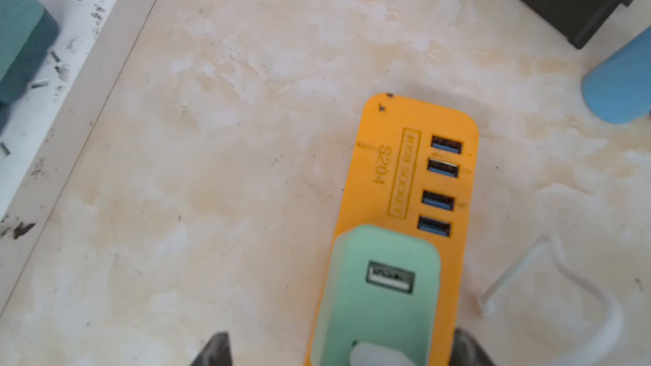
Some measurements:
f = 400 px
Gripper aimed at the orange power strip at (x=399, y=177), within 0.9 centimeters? Nope
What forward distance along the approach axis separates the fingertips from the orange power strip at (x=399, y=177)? 7.2 centimeters
